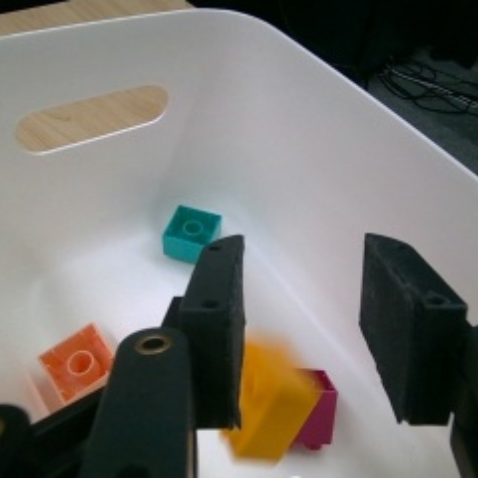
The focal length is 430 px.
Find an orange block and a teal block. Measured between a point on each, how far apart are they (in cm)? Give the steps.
Orange block: pixel (76, 361), depth: about 22.2 cm
Teal block: pixel (190, 232), depth: about 29.5 cm
Gap across the image: about 8.2 cm
Depth gap = 29.5 - 22.2 = 7.3 cm
Straight-line distance = sqrt(gap across the image^2 + depth gap^2) = sqrt(8.2^2 + 7.3^2) = 11.0 cm
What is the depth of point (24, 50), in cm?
18.8
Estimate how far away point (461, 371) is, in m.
0.07
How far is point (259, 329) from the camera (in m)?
0.28
